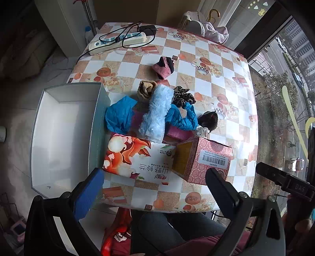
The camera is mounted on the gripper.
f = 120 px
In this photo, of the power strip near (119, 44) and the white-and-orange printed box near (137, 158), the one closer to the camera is the white-and-orange printed box.
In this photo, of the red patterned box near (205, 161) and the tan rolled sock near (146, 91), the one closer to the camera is the red patterned box.
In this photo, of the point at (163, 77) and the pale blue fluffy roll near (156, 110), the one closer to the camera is the pale blue fluffy roll near (156, 110).
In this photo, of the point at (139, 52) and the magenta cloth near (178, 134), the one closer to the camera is the magenta cloth near (178, 134).
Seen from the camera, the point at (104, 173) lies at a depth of 32cm.
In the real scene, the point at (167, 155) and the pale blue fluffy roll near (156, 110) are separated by 11cm, point to point.
